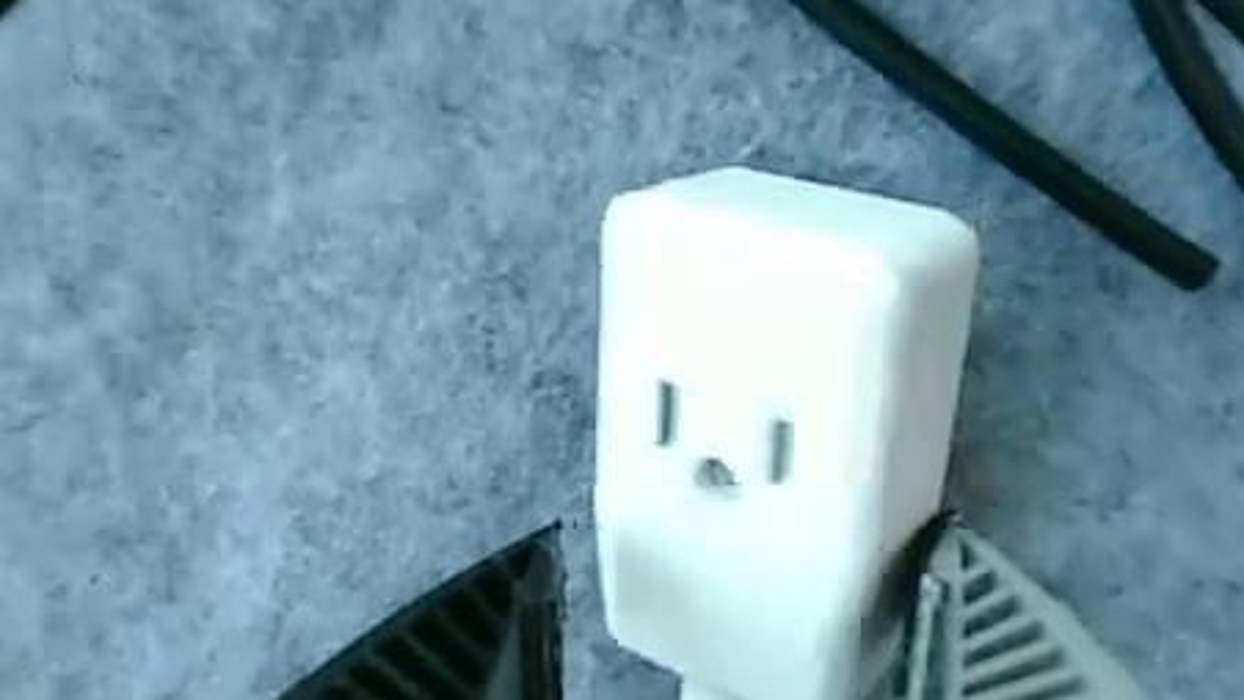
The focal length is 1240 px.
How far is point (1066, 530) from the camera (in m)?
0.14
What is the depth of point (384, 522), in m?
0.15
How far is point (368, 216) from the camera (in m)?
0.15
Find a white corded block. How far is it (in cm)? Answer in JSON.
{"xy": [787, 315], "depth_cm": 10.5}
